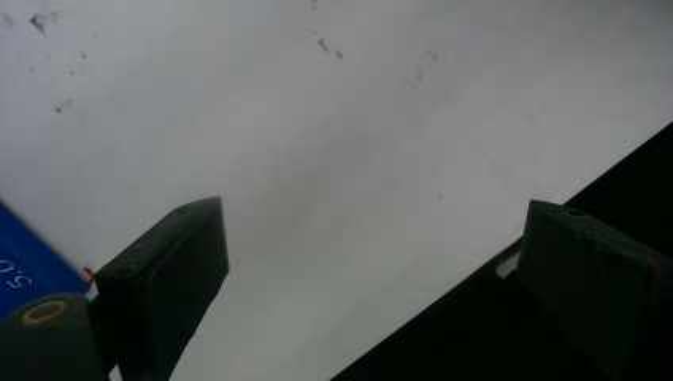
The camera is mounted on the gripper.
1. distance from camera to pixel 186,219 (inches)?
3.2 in
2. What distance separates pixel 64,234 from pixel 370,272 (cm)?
17.8 cm
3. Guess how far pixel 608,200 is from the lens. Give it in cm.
21.5 cm
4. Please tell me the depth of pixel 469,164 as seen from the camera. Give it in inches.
8.0 in
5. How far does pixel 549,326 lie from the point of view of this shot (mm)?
228 mm
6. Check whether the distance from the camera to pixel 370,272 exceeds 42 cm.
no
